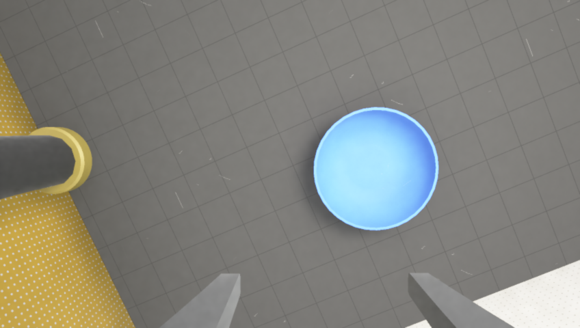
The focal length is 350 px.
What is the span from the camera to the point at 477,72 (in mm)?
448

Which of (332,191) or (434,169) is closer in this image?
(434,169)

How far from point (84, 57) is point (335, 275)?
0.452 meters

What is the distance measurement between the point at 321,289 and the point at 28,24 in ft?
1.759

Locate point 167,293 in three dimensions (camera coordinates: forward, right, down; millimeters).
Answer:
(490, -173, 184)

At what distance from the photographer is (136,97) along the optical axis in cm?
46.6

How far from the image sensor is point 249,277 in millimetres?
484

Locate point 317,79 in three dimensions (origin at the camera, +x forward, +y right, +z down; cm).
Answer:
(45.6, 3.7, -11.2)

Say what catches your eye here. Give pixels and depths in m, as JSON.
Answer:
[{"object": "bowl", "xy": [375, 168], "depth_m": 0.460}]

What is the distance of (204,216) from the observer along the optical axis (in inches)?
18.83

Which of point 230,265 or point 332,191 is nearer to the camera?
point 332,191

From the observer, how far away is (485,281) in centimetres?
47.3

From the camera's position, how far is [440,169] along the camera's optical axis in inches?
18.16

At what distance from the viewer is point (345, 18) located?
44.8 centimetres

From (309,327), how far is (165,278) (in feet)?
0.707

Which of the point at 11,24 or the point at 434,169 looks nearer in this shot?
the point at 434,169

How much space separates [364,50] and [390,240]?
25.6 cm

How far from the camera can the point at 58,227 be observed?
1.936 ft
